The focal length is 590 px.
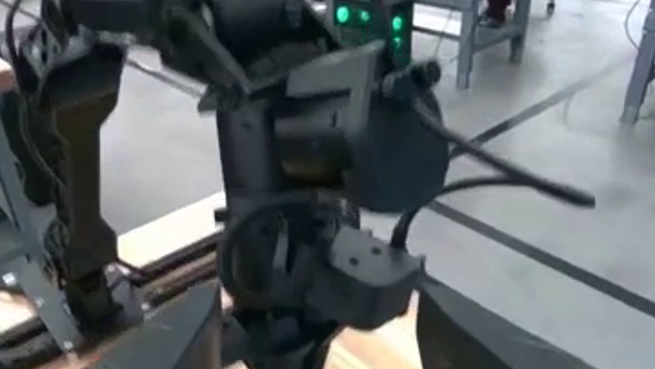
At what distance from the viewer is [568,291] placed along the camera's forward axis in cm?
207.1

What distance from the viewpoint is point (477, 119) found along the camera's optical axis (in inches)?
128.40

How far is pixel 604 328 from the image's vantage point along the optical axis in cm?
191.5

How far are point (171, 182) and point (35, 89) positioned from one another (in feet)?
7.770

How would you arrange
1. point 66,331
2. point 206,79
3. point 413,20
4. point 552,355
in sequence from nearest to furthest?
point 552,355 < point 206,79 < point 66,331 < point 413,20

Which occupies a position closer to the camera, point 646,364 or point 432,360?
point 432,360

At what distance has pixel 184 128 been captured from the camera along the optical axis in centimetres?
329.8

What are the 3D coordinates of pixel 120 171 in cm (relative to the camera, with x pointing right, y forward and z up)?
(-103.6, 289.0, 6.3)

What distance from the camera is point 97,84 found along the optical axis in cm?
50.2

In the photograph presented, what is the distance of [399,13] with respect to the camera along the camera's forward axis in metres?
3.487

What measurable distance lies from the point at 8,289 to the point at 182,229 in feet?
0.900

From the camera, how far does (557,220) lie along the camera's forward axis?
8.029ft

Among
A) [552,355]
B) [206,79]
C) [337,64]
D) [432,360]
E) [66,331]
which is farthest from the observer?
[66,331]

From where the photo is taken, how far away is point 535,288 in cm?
209.1

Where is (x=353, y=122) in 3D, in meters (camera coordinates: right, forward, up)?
(0.011, 0.265, 0.027)

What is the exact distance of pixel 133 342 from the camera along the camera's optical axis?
7.6cm

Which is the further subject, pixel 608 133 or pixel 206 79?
pixel 608 133

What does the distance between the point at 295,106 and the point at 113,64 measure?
0.277m

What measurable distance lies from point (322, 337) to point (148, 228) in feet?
2.224

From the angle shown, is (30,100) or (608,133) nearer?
(30,100)

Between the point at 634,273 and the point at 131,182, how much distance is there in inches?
83.75

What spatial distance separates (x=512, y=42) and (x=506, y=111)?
84.0 centimetres

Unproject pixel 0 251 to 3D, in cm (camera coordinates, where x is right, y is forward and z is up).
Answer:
(-114.2, 196.4, -23.4)
